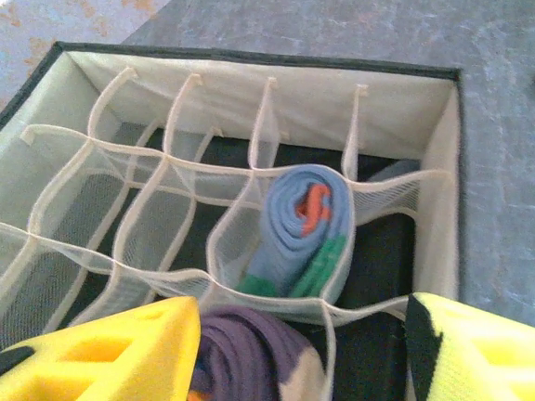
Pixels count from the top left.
- State whether the fingertips appear to the right or left of the dark purple sock at pixel 246,355 in the image.
- right
- Relative to the gripper, is the dark box at pixel 278,58 positioned on the left or the right in this image?
- left
- the spot where the dark purple sock at pixel 246,355 is: what camera-relative move (left/right, up/down, forward/back) gets the grey-blue sock at pixel 306,229 there? A rough figure will do.
- 0.03 metres left, 0.06 metres down, 0.03 metres back
